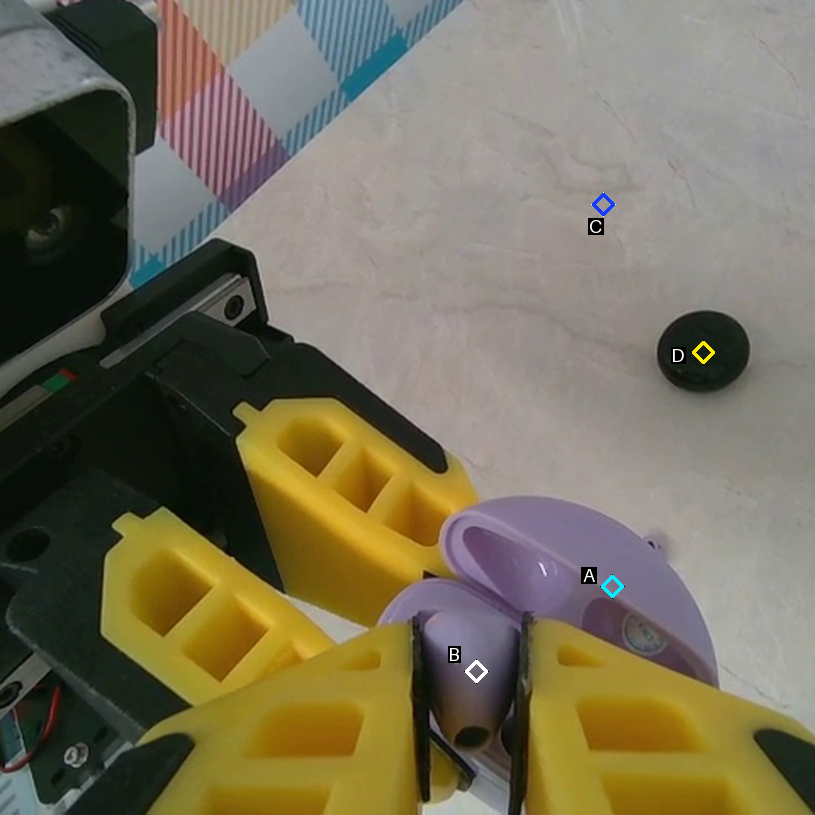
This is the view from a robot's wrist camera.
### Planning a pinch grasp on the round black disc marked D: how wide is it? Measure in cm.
about 4.8cm

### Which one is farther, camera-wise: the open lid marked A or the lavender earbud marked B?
the open lid

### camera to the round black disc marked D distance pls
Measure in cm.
about 36.8cm

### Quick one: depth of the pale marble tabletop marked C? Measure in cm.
about 46.7cm

